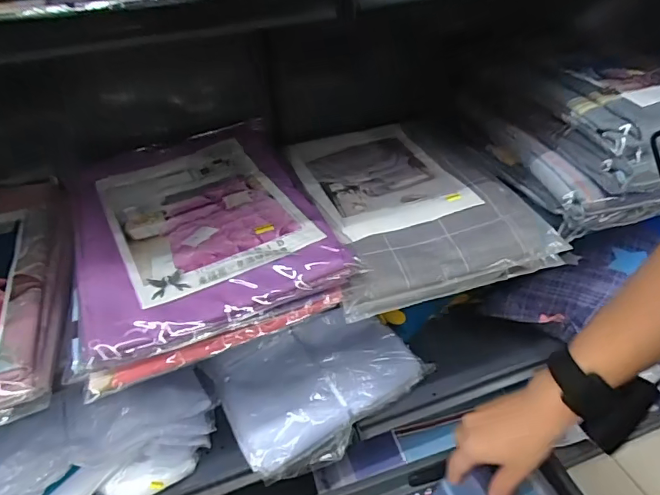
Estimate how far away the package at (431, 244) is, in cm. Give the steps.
Edges: (343, 308), (570, 246)
Actual span ≈ 34.5 cm
Apparent span = √((570 − 343)² + (308 − 246)²) = 235 px
Focal length ≈ 470 px
Distance = focal length × actual span / apparent span = 470 × 34.5 / 235 = 69.0 cm
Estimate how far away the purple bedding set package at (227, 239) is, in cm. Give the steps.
Edges: (79, 348), (353, 257)
Actual span ≈ 36.9 cm
Apparent span = √((353 − 79)² + (348 − 257)²) = 289 px
Distance = focal length × actual span / apparent span = 470 × 36.9 / 289 = 60.0 cm
